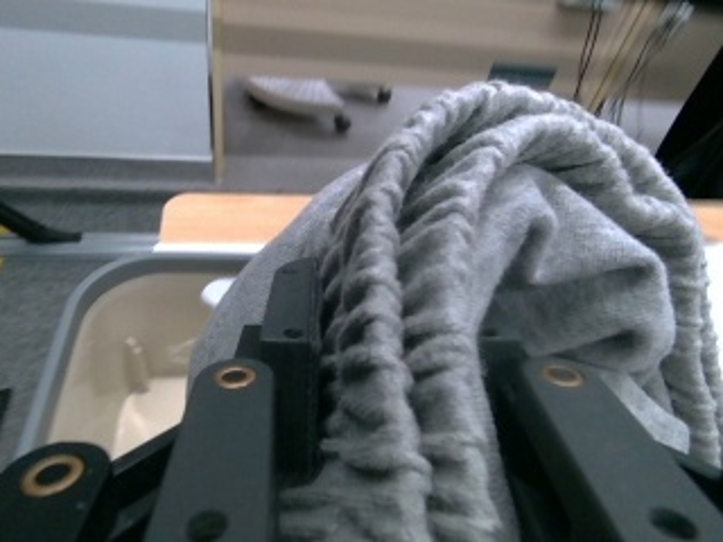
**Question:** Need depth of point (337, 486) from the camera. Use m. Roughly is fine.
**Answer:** The range from the camera to point (337, 486) is 0.07 m.

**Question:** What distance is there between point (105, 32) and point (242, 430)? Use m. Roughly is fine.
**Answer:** The real-world distance between point (105, 32) and point (242, 430) is approximately 1.36 m.

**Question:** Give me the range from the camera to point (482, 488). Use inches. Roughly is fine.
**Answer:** From the viewpoint of this photo, point (482, 488) is 3 in away.

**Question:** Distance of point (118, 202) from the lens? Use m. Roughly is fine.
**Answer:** Looking through the camera, point (118, 202) is about 1.36 m away.

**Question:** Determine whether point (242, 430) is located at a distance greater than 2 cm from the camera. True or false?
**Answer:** True

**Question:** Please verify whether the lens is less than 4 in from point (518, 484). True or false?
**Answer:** True

